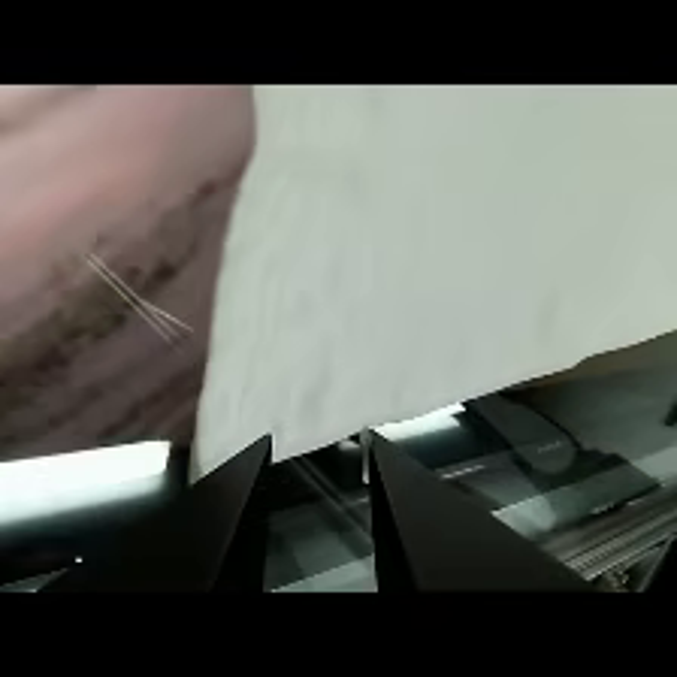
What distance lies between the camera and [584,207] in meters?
0.381

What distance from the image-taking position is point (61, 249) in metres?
0.226

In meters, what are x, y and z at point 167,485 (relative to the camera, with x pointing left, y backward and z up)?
(0.061, -0.302, -0.056)

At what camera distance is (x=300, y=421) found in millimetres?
330

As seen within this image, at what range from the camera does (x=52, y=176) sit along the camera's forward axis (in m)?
0.213

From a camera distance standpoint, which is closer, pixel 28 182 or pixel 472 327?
pixel 28 182

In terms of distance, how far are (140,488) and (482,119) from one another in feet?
0.687

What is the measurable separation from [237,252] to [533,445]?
0.280 m

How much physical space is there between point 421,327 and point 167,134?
16.5cm

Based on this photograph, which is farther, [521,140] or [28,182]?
[521,140]

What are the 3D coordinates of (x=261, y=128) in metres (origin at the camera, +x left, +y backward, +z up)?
(0.018, -0.247, 0.075)

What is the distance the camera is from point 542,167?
0.346m

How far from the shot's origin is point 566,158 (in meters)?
0.354

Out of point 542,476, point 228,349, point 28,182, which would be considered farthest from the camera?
point 542,476

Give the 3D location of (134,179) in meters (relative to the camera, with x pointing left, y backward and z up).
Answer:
(0.057, -0.229, 0.054)

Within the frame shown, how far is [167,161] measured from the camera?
233 mm

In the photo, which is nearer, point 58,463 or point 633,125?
point 58,463

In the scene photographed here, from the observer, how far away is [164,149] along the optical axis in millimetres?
230

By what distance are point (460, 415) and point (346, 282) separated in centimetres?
13.6

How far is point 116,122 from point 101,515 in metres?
0.155

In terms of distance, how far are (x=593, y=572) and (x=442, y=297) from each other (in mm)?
324

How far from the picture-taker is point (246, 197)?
0.846ft

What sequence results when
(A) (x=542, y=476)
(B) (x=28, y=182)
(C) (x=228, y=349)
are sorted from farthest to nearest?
(A) (x=542, y=476)
(C) (x=228, y=349)
(B) (x=28, y=182)
